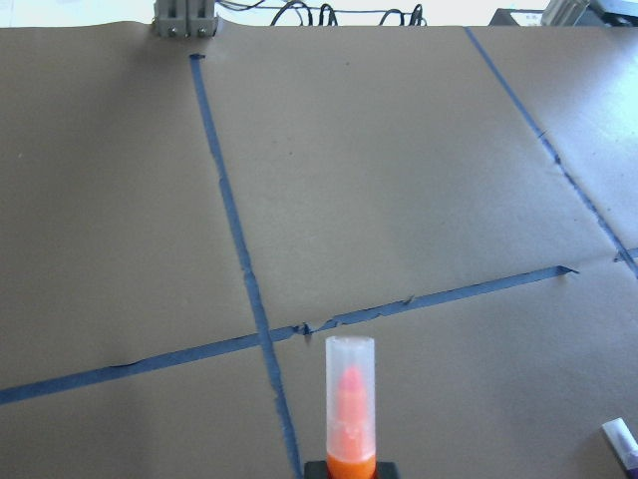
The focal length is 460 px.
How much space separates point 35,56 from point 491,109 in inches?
20.83

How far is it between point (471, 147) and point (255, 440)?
39.9 cm

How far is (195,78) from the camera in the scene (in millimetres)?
512

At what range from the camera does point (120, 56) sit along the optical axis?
50.6 centimetres

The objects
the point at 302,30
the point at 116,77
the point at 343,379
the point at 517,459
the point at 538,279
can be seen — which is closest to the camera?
the point at 343,379

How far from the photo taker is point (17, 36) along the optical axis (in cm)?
49.1

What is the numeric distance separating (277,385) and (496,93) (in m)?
0.486

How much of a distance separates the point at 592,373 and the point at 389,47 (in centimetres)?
45.8

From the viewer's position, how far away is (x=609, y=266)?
481 millimetres

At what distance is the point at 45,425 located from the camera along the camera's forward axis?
300 millimetres

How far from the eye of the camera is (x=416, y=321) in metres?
0.399

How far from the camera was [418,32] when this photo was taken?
65.5cm

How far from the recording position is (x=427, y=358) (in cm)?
38.2

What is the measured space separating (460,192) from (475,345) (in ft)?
0.574

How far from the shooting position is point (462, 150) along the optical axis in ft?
1.760

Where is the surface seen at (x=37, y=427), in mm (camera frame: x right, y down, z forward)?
(-183, 120, 299)

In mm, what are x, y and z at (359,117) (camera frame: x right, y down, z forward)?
(46, -143, 532)

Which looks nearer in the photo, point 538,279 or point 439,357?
point 439,357

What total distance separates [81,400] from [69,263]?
110 mm

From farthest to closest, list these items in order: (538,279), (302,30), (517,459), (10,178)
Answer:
(302,30) > (538,279) > (10,178) > (517,459)

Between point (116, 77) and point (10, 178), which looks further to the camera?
point (116, 77)

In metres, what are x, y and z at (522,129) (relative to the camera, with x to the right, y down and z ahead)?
(0.255, -0.142, 0.582)
